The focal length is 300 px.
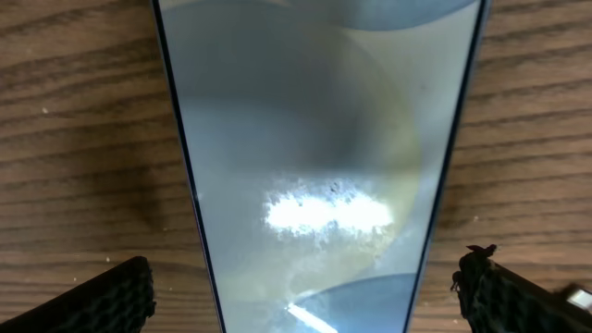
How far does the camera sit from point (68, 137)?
3.60 inches

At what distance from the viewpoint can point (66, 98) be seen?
0.282 ft

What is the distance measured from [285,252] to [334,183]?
0.101 feet

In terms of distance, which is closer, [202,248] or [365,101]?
[365,101]

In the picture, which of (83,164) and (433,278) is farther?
(433,278)

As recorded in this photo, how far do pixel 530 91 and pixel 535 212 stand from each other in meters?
0.045

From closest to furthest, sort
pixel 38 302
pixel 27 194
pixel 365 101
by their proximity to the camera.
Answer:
pixel 365 101 → pixel 27 194 → pixel 38 302

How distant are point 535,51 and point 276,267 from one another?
9.9cm

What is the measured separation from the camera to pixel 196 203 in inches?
3.69

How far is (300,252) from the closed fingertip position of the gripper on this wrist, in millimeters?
8

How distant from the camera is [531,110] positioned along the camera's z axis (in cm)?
8.6

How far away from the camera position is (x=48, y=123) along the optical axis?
89 millimetres

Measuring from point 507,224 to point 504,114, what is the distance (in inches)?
1.66

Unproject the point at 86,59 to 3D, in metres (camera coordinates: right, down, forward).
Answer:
(-0.057, -0.029, 0.081)

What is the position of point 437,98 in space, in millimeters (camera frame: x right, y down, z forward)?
(35, -17, 75)

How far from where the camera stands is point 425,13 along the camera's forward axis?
0.067m

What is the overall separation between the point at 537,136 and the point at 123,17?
121 mm

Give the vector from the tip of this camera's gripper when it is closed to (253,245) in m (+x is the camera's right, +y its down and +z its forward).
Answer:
(-0.013, -0.008, 0.005)

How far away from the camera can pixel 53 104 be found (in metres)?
0.087

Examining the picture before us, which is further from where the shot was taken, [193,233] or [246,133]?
[193,233]

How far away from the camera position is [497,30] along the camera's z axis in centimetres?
7.6

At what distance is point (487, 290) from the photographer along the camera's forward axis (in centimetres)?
8.3

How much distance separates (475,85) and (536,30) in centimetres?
1.8

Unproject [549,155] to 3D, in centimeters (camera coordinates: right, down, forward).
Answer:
(7.9, -0.3, 9.2)

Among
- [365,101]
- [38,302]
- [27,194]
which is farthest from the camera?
[38,302]

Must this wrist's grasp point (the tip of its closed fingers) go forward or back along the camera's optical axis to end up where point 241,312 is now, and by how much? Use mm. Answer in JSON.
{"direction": "forward", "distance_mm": 21}

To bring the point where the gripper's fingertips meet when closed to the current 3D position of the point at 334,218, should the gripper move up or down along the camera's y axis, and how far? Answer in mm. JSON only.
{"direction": "up", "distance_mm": 18}
